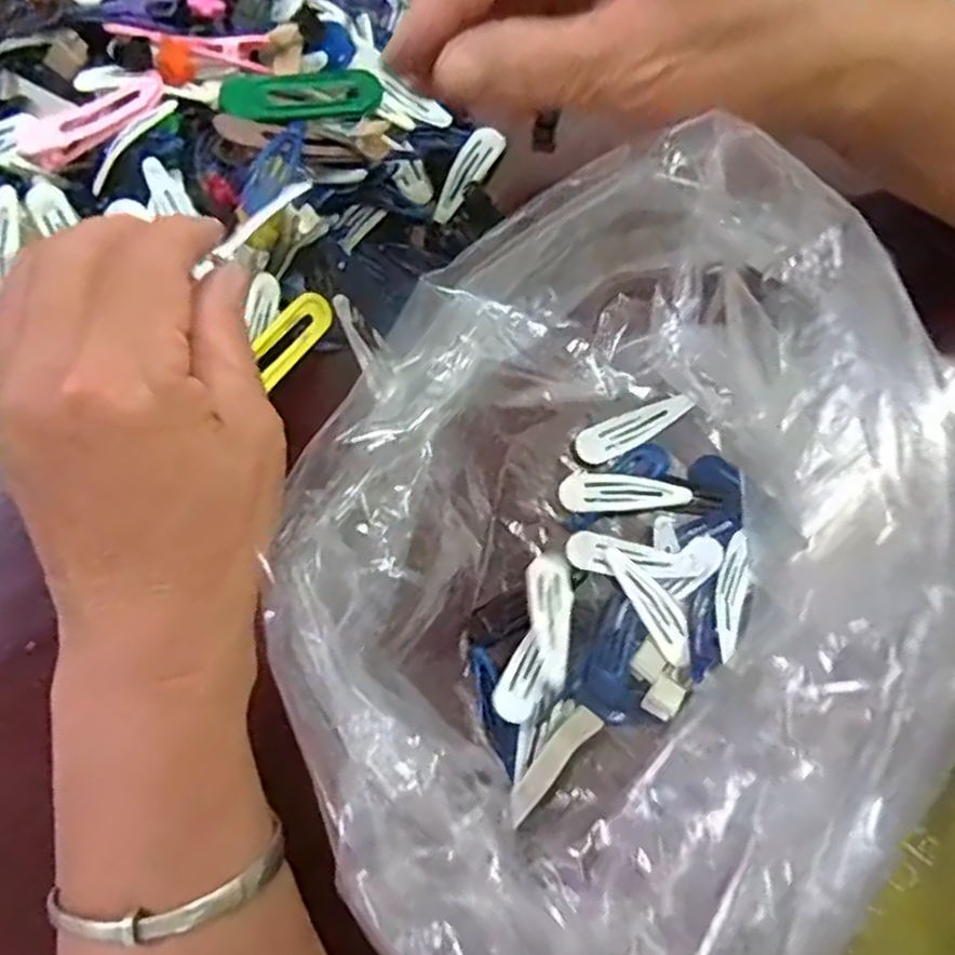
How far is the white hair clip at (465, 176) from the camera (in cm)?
29.4
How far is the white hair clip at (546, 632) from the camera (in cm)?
25.5
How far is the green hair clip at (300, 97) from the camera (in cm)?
27.4
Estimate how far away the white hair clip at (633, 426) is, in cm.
27.4
